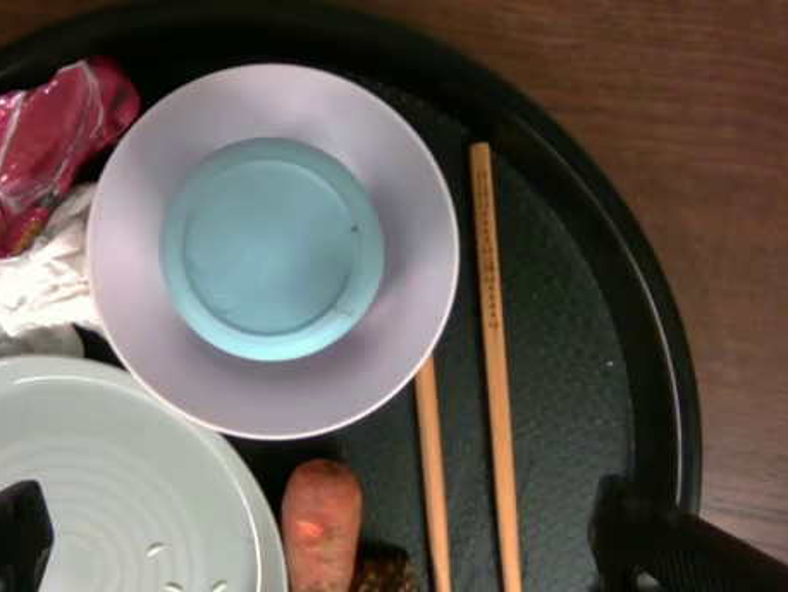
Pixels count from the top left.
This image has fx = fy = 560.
- For the longest reach from an image edge to the white tissue, should the arm enter from the left or right edge?
- right
- To keep a napkin apart from the white tissue, which side of the photo, right or left, should it be placed on?
- right
